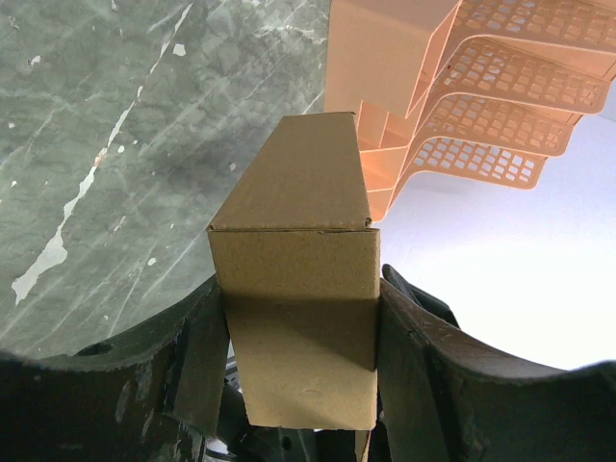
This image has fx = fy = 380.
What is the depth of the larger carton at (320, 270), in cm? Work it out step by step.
Physical span: about 5.0 cm
Edges: (217, 270), (378, 270)
Apparent span = 378 - 217 = 161 px
Depth = focal length * physical span / apparent span = 380 * 5.0 / 161 = 11.8 cm
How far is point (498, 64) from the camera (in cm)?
52.8
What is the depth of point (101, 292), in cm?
23.4
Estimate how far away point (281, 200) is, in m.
0.125
